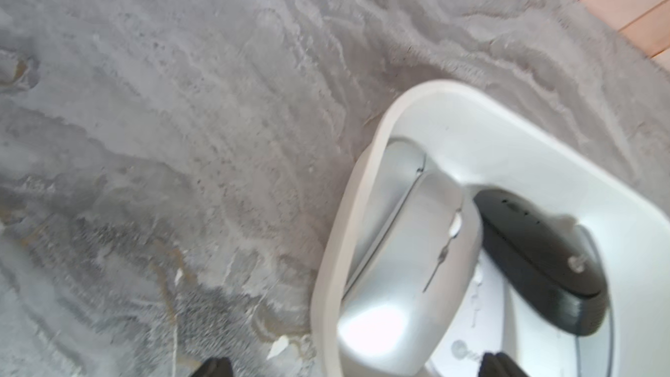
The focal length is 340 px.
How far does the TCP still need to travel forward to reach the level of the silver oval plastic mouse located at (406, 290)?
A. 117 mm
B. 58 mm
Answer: B
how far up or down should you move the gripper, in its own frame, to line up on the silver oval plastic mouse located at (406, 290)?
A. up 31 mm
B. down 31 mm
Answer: B
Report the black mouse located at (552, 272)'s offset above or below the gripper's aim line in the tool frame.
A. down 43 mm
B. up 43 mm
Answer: A
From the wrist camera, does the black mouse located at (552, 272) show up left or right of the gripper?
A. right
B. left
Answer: A
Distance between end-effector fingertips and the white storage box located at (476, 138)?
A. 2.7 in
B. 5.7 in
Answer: B
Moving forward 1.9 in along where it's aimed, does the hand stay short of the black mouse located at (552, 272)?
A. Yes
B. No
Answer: A
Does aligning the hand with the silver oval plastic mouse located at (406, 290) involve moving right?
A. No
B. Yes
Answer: B
